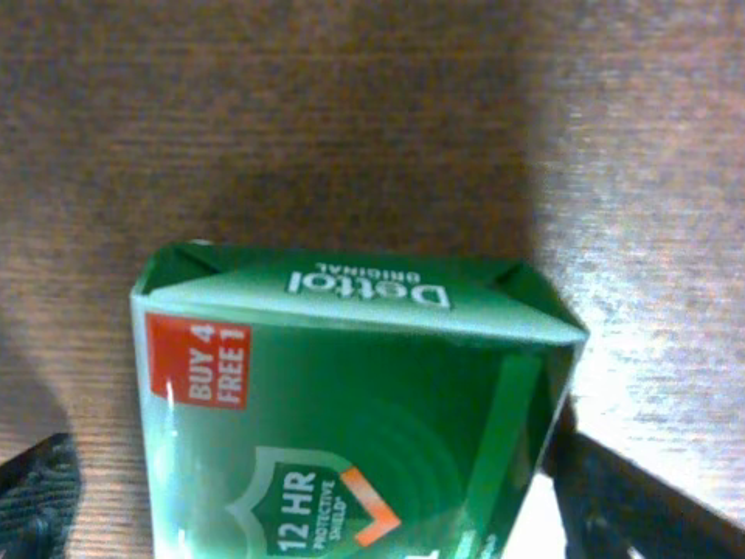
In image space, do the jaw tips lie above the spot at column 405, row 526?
yes
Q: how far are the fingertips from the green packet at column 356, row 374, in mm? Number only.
43
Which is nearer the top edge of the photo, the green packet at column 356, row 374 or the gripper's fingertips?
the green packet at column 356, row 374
